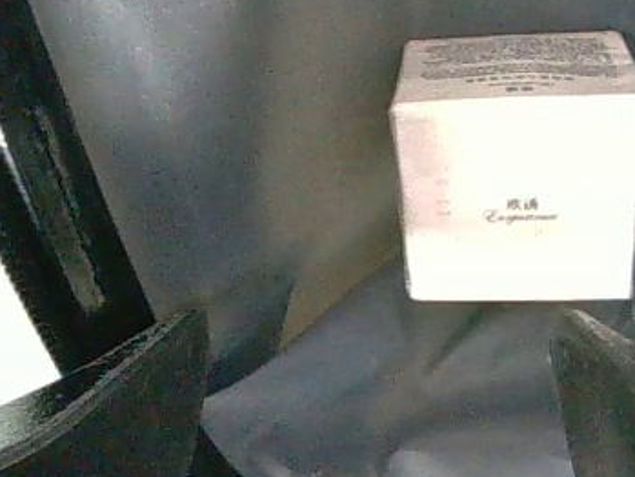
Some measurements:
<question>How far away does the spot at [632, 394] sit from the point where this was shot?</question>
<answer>9.7 cm</answer>
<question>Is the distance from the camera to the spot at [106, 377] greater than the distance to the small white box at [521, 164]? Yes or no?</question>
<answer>No</answer>
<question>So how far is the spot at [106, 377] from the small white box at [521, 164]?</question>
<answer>9.4 cm</answer>
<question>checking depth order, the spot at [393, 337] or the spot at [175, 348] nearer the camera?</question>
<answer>The spot at [175, 348]</answer>
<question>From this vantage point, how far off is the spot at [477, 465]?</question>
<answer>17.1 cm</answer>
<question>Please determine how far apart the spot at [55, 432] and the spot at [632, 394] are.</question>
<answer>7.6 cm</answer>
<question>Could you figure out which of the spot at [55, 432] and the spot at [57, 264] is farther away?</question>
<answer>The spot at [57, 264]</answer>
